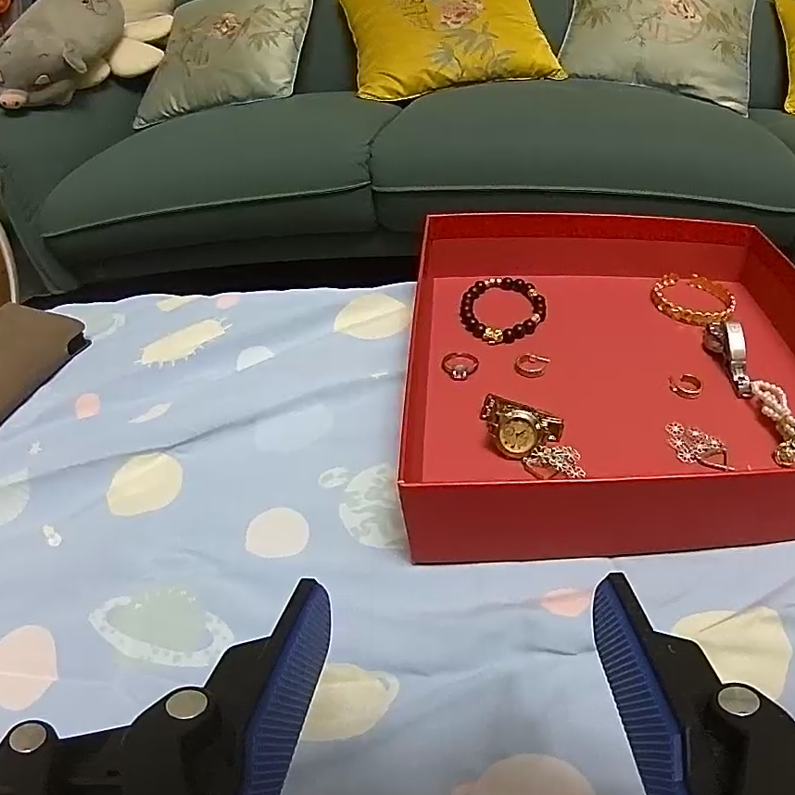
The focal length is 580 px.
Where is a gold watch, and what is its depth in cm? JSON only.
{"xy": [514, 425], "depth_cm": 26.3}
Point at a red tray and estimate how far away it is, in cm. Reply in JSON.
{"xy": [473, 505], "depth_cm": 20.0}
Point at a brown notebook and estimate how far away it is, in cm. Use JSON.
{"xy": [20, 346], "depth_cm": 34.7}
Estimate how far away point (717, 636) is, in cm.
19.4
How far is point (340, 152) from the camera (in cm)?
79.8
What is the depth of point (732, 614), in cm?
20.1
